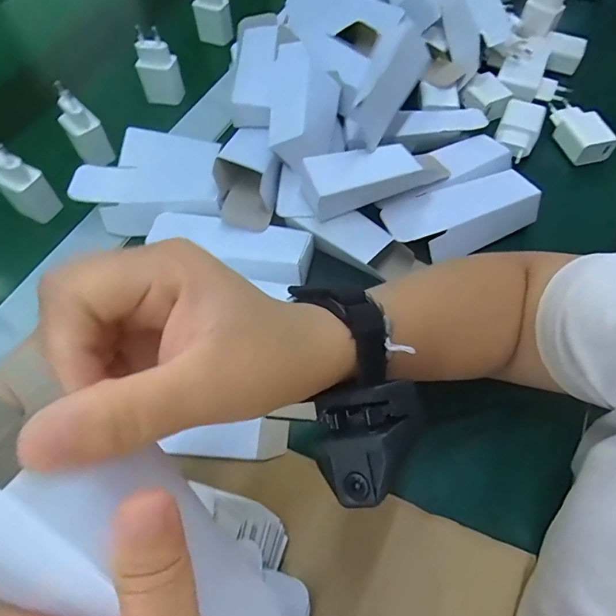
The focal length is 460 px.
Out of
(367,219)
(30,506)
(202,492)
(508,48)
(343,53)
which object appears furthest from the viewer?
(508,48)

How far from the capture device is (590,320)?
236 mm

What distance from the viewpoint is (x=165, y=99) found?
1.760ft

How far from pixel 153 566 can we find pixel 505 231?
0.379m

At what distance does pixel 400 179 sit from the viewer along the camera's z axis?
14.56 inches

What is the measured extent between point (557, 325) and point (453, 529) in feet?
0.470

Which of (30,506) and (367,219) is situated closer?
(30,506)

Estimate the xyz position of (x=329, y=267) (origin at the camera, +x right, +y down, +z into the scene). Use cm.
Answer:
(1.9, -3.5, 39.9)

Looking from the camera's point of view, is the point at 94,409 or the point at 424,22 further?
the point at 424,22

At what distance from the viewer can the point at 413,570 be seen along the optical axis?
28.9cm

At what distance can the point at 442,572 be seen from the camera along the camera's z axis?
28.8cm

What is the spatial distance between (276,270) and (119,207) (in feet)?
0.523

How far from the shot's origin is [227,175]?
39.6cm

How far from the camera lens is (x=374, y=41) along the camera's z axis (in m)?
0.471

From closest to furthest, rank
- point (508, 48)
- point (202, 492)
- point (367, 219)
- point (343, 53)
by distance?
point (202, 492)
point (367, 219)
point (343, 53)
point (508, 48)

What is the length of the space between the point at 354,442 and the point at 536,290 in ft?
0.612

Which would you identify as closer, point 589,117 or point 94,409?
point 94,409

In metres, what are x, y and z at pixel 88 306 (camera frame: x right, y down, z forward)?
(-0.063, -0.001, 0.134)

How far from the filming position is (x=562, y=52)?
0.529 meters

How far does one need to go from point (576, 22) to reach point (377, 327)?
1.790ft

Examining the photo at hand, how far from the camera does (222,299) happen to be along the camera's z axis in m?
0.151

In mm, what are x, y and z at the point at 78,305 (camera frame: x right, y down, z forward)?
(-65, -1, 132)

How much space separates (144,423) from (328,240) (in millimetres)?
268
